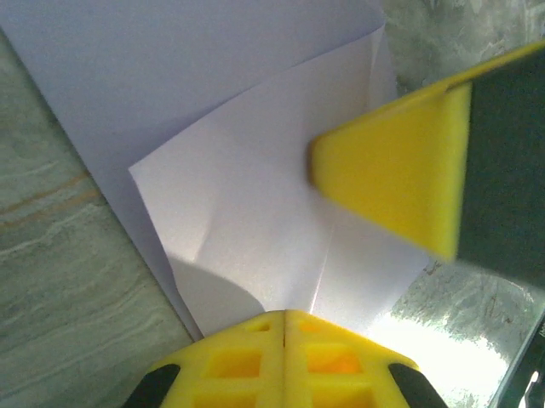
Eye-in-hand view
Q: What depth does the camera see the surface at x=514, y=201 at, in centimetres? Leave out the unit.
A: 6.3
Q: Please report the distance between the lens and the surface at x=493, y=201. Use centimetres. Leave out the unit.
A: 6.4
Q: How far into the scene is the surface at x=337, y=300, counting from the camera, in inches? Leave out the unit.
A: 4.3
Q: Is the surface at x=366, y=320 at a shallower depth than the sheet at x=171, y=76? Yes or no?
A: no
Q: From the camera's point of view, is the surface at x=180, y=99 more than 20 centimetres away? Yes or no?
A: no
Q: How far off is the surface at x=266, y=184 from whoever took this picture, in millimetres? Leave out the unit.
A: 86
